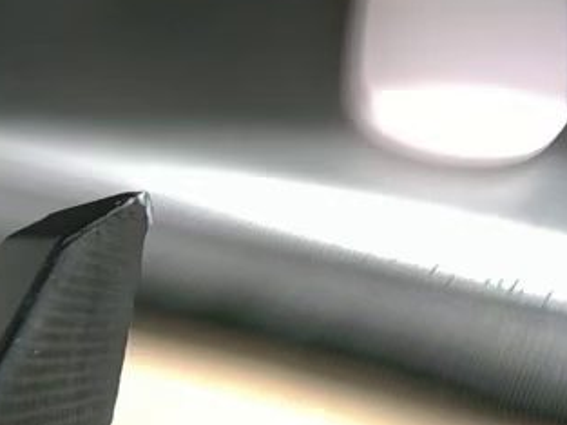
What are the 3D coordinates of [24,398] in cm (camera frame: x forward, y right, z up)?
(5.8, -2.0, -1.4)

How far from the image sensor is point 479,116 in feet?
0.52

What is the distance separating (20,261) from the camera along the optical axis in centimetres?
6.8

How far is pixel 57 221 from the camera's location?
0.258 feet

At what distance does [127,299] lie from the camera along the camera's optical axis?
3.30 inches

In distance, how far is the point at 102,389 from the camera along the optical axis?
2.97 inches

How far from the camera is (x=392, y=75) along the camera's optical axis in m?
0.16

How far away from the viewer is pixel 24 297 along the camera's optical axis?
0.202ft

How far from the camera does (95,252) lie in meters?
0.07
